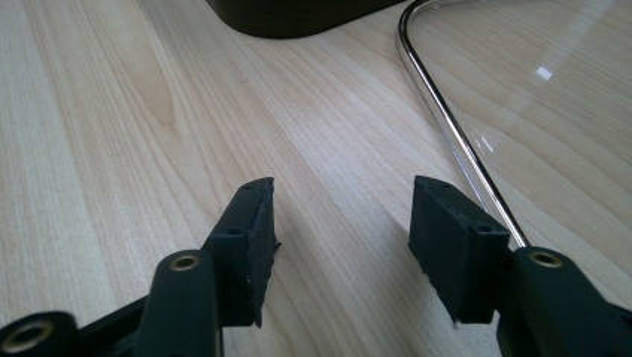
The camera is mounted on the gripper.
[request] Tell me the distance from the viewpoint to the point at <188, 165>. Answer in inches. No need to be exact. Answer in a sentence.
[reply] It's about 5 in away.
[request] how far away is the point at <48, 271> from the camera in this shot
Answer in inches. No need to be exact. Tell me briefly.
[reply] 4 in from the camera.
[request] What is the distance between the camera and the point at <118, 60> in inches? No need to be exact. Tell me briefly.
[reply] Around 6 in.
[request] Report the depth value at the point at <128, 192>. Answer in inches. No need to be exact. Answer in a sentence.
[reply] That's 5 in.
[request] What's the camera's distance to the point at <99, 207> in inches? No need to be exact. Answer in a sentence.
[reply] Its depth is about 5 in.
